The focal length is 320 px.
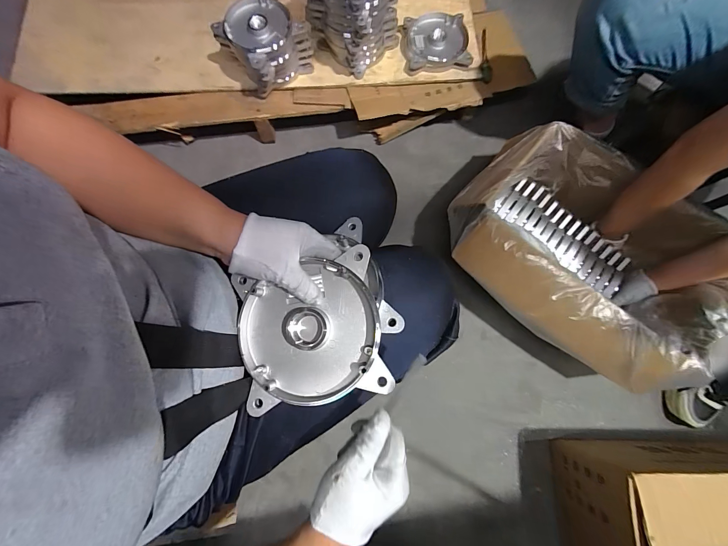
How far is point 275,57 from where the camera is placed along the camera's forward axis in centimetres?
64.4

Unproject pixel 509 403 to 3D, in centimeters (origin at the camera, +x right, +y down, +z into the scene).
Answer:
(31.6, 28.2, 68.3)

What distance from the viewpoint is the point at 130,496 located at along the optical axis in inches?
6.48

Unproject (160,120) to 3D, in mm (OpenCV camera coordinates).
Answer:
(-458, -341, 707)

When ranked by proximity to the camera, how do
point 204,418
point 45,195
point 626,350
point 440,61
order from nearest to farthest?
point 45,195 → point 204,418 → point 626,350 → point 440,61

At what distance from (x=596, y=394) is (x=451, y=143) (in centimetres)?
66.7

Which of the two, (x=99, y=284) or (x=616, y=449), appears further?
(x=616, y=449)

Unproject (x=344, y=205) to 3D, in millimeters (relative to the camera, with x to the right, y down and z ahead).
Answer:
(-26, -92, 428)

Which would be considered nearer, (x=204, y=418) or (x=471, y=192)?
(x=204, y=418)

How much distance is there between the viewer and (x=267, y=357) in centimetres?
32.0

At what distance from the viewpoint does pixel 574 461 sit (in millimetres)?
584

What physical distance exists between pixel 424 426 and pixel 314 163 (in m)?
0.56

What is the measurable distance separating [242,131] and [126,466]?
795mm

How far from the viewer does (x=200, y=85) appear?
712 mm

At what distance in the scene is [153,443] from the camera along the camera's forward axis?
0.18m

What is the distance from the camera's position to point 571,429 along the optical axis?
0.67 m

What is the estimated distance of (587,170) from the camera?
62.5cm

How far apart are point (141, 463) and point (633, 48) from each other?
0.78m

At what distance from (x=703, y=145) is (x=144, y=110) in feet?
3.33

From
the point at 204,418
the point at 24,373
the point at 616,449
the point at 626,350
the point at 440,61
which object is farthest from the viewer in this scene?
the point at 440,61

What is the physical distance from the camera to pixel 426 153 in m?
0.80

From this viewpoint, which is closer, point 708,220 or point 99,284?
point 99,284

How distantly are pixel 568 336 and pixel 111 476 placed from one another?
63.8 centimetres
